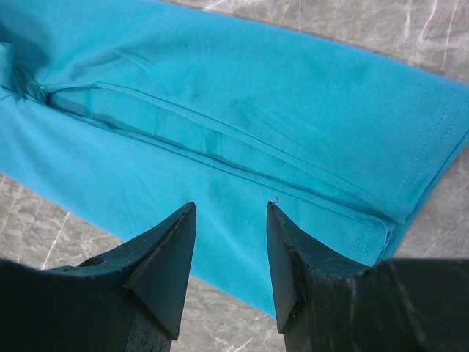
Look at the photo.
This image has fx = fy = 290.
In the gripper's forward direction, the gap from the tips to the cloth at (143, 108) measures 5 inches.
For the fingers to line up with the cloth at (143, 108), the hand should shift 3 inches to the left.
